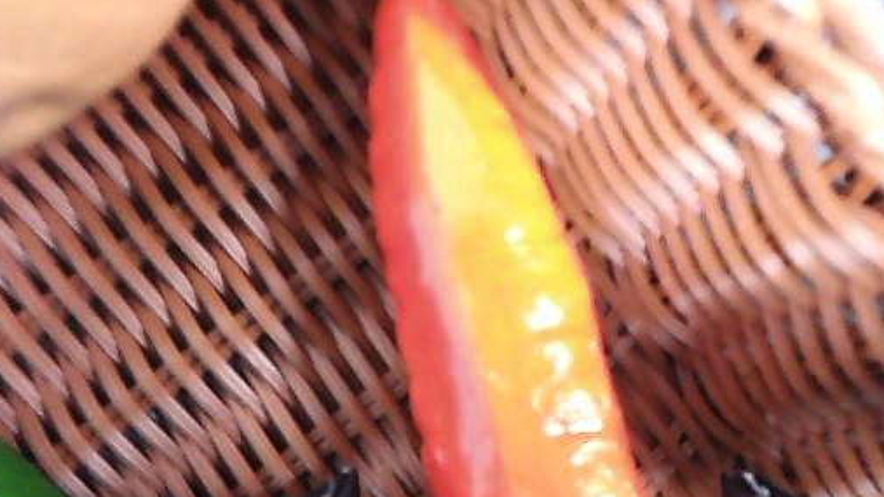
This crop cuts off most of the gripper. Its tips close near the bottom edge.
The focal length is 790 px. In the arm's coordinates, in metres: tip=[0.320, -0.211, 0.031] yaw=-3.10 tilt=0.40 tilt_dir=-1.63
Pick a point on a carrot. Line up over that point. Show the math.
Carrot: at (513, 438)
Where the gripper would land: (541, 481)
Gap right in the image ≈ -0.004 m
Gap up in the image ≈ 0.012 m
Image right, in the arm's axes = (cos(yaw), sin(yaw)) = (cos(-3.10), sin(-3.10)) = (-0.999, -0.042)
Image up, in the arm's axes = (-sin(yaw), cos(yaw)) = (0.042, -0.999)
Move = gap right * image right + gap up * image up = -0.004 * (-0.999, -0.042) + 0.012 * (0.042, -0.999) = (0.005, -0.012) m
New position = tip + move = (0.320, -0.211) + (0.005, -0.012) = (0.325, -0.223) m
Length of the move = sqrt(0.005^2 + (-0.012)^2) = 0.013 m
Lined up to begin with (within 0.02 m)? 0.013 < 0.02, so yes
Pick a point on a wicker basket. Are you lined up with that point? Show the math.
Wicker basket: at (846, 264)
Where the gripper would land: (541, 481)
Gap right in the image ≈ 0.040 m
Gap up in the image ≈ 0.035 m
Image right, in the arm's axes = (cos(yaw), sin(yaw)) = (cos(-3.10), sin(-3.10)) = (-0.999, -0.042)
Image up, in the arm's axes = (-sin(yaw), cos(yaw)) = (0.042, -0.999)
Move = gap right * image right + gap up * image up = 0.040 * (-0.999, -0.042) + 0.035 * (0.042, -0.999) = (-0.038, -0.037) m
New position = tip + move = (0.320, -0.211) + (-0.038, -0.037) = (0.282, -0.248) m
Length of the move = sqrt((-0.038)^2 + (-0.037)^2) = 0.053 m
Lined up (within 0.02 m)? 0.053 >= 0.02, so no
